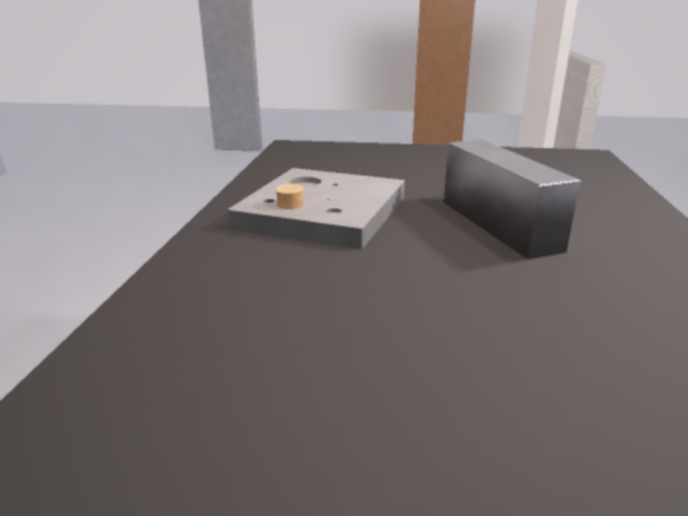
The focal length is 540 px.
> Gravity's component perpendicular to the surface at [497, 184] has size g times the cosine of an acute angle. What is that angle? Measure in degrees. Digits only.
90
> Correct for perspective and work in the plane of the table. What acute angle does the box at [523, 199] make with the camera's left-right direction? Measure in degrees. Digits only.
71
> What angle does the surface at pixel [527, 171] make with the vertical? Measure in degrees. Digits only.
89
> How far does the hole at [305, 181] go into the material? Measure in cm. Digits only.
1.0
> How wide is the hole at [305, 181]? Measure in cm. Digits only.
5.0
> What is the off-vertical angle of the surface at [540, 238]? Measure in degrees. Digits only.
0
